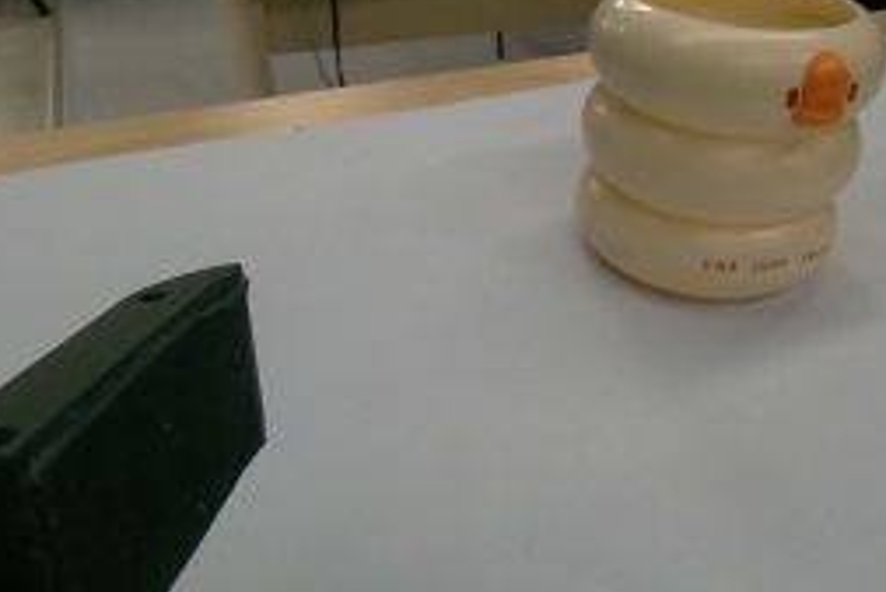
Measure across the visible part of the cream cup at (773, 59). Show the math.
Actual span ≈ 9.5 cm
Endpoints: (590, 29), (880, 77)
Apparent span = √((880 − 590)² + (77 − 29)²) = 294 px
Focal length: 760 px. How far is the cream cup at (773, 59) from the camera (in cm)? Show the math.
Depth = focal length × actual span ÷ apparent span = 760 × 9.5 ÷ 294 = 24.6 cm
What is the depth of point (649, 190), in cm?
26.1
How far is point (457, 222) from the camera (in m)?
0.323
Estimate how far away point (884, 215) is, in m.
0.344
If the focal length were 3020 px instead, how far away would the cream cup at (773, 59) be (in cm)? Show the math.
Depth = focal length × actual span ÷ apparent span = 3020 × 9.5 ÷ 294 = 97.6 cm
